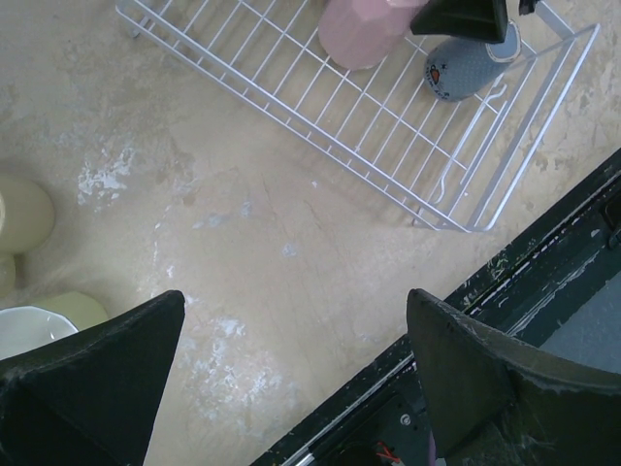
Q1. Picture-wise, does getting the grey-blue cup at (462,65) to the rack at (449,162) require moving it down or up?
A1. down

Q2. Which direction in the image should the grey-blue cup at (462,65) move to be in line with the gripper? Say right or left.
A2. left

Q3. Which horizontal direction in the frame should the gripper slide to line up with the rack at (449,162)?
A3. right

